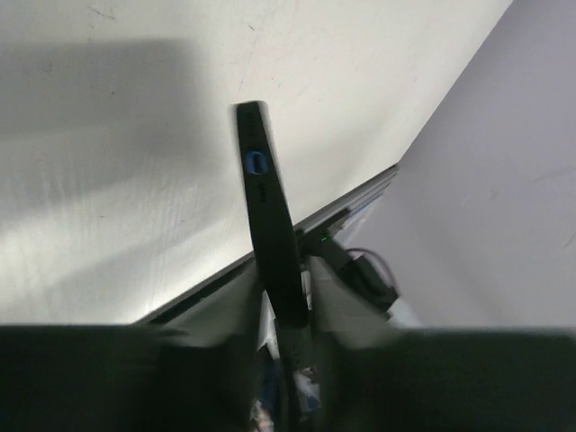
Which of these is closer to the viewer: the surface at 323,27 or the surface at 532,58?
Answer:
the surface at 323,27
Which of these is closer to the viewer: the surface at 76,52 or the surface at 40,312?
Answer:
the surface at 76,52
Which of these is closer to the viewer: the surface at 543,44 or the surface at 209,408?
Answer:
the surface at 209,408
Given 10 inches, is the surface at 535,23 nearer the camera than that?
Answer:
no
What is the distance between the surface at 532,58 and the surface at 76,52, measured point to point? No need to be exact.
Answer:
25 inches
Say how far the surface at 40,312 is from the surface at 323,27. No need to be exact.
Answer:
8 inches
Estimate the real-world distance between the surface at 543,44 and the surface at 209,408. No need to be exact.
Answer:
26 inches
